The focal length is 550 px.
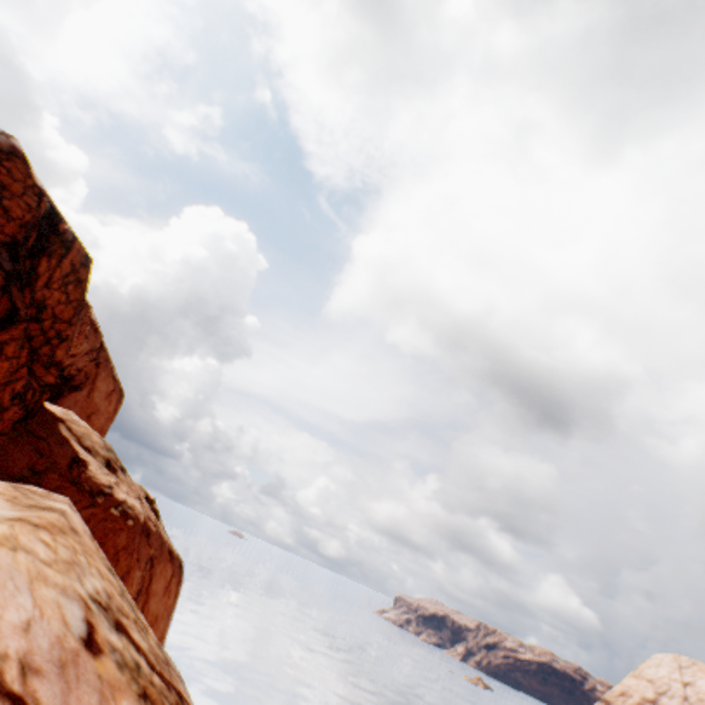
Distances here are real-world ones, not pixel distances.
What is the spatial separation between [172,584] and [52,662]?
79.1 feet

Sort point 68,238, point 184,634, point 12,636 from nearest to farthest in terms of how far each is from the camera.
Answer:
point 12,636, point 68,238, point 184,634

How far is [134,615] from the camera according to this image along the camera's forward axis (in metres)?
7.72

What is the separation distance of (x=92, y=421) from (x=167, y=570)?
14.2 metres

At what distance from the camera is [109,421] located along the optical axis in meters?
37.9

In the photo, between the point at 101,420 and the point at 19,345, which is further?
the point at 101,420

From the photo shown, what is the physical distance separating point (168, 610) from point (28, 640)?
24.6m

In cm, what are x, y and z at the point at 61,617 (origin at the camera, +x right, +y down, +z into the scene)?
(-311, 283, 553)

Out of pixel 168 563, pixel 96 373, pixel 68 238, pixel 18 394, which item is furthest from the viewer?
pixel 96 373

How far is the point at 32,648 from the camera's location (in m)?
4.71

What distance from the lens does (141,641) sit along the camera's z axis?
6848 mm

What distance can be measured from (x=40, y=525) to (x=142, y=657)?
2104 millimetres

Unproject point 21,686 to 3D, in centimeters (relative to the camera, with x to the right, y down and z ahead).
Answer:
(-275, 277, 425)

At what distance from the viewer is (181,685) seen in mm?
7870

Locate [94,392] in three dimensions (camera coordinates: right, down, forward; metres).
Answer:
(-16.99, 2.64, 34.58)

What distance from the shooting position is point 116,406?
38.6 metres

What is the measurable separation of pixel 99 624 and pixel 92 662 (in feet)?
2.56

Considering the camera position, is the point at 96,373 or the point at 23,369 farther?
the point at 96,373

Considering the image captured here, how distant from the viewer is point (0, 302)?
39.8 ft

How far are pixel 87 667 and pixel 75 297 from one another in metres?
14.3

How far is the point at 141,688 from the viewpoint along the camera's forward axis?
596 centimetres

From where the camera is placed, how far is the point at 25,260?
14.2 m

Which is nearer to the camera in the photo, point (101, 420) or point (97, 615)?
point (97, 615)
